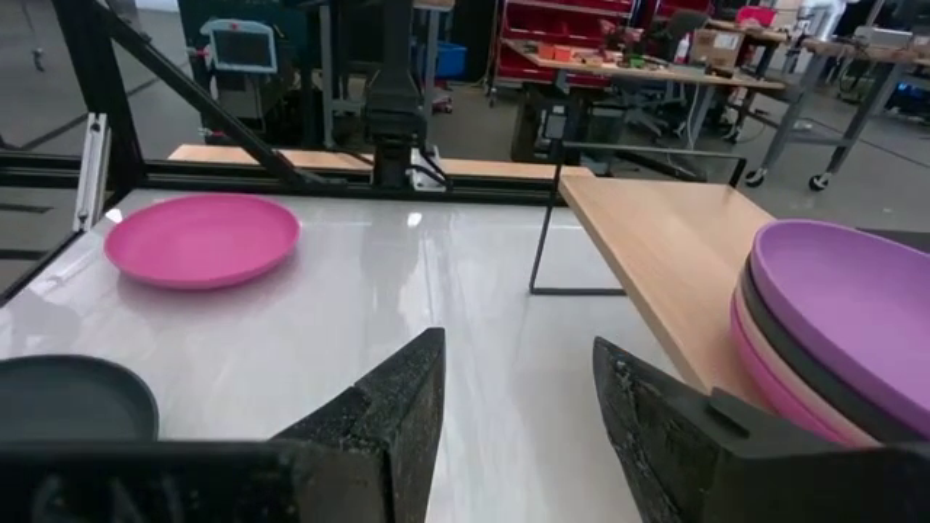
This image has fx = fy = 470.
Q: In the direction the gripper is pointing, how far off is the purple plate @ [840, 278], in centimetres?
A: roughly 18.2 cm
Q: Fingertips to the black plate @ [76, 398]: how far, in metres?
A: roughly 0.398 m
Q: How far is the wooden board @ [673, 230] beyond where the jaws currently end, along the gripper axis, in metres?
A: roughly 0.282 m
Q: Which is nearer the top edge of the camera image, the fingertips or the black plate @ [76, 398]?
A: the fingertips
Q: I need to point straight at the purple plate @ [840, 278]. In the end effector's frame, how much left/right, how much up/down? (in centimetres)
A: right 23.0 cm; down 5.8 cm
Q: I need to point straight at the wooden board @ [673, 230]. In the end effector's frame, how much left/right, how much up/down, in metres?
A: right 0.162 m; down 0.056 m
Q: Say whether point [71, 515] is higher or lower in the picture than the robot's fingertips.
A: lower
